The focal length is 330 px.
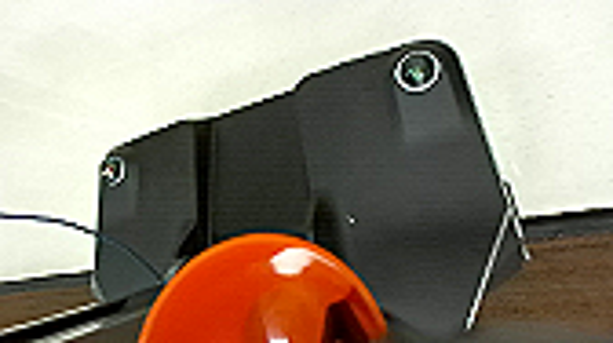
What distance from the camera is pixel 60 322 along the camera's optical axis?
25.5 cm

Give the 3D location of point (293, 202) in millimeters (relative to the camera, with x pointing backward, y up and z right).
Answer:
(-487, -46, -18)

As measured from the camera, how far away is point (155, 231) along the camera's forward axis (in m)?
0.55

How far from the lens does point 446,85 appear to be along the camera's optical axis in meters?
0.42

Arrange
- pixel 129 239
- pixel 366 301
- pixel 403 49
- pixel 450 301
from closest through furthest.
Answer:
1. pixel 366 301
2. pixel 450 301
3. pixel 403 49
4. pixel 129 239

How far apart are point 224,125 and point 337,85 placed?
23.2 cm

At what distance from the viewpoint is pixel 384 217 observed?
0.41 m

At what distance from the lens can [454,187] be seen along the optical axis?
0.39 meters

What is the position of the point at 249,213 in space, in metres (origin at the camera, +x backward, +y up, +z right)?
(-0.516, -0.066, -0.087)

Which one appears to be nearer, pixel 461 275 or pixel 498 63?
pixel 461 275

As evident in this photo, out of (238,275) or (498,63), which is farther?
(498,63)

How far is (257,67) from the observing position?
2.828 ft

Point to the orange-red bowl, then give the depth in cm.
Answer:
(260, 293), 16.8 cm

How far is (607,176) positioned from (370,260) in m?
0.49

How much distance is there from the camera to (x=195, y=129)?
573 millimetres

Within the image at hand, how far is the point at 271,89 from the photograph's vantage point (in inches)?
33.03

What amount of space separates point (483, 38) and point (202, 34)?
2.354 feet

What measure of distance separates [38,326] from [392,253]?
0.34 m
